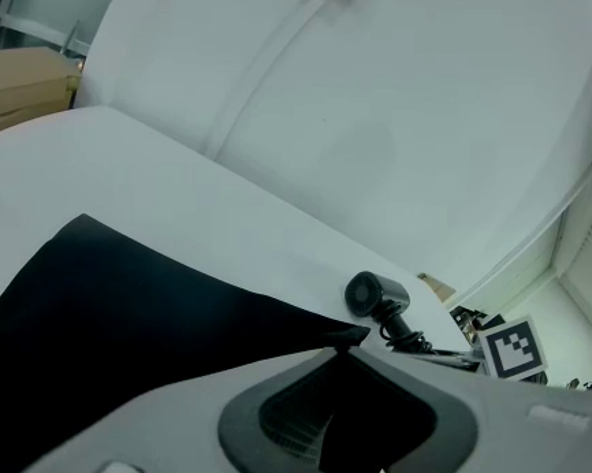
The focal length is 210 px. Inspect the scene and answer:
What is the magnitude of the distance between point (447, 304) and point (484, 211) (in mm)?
922

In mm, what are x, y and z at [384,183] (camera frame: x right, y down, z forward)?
(266, -166, 583)

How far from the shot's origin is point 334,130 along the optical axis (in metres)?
0.478

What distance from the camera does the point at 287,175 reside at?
54.1 centimetres

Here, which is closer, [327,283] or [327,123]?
[327,283]

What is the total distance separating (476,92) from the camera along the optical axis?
0.394 meters

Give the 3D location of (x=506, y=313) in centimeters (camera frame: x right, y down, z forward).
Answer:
(415.2, 158.0, 263.3)

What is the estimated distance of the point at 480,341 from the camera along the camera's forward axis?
148 millimetres

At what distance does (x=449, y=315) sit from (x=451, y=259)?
0.449 metres

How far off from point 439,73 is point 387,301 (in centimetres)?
58.9

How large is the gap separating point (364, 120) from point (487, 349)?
1.739ft

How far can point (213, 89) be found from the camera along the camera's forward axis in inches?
15.62

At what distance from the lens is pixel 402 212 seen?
659mm

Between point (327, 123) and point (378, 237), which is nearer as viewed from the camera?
point (327, 123)

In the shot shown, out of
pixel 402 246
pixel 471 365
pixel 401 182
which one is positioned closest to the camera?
pixel 471 365

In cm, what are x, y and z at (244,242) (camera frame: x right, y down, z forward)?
(-8.0, 0.9, 32.4)

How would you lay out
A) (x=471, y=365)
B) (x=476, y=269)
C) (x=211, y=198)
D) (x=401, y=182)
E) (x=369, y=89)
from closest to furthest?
(x=471, y=365)
(x=211, y=198)
(x=369, y=89)
(x=401, y=182)
(x=476, y=269)

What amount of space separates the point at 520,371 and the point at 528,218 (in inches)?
57.55

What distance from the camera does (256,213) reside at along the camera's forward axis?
1.329 feet

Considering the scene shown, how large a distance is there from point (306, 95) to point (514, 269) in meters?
3.077

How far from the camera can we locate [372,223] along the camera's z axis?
2.206 ft

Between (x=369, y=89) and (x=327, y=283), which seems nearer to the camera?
(x=327, y=283)

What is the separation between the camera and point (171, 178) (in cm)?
33.3
